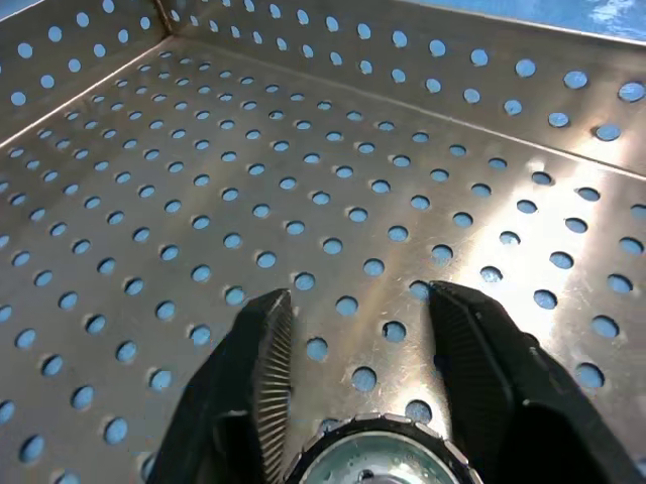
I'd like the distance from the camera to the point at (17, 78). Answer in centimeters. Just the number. 19.0
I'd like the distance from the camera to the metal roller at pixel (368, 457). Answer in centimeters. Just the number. 7.5
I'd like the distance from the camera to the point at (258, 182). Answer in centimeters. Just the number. 16.4
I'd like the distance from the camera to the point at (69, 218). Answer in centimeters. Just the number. 16.1
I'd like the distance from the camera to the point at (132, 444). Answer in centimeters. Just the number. 10.6
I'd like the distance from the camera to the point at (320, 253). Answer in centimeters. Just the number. 13.9
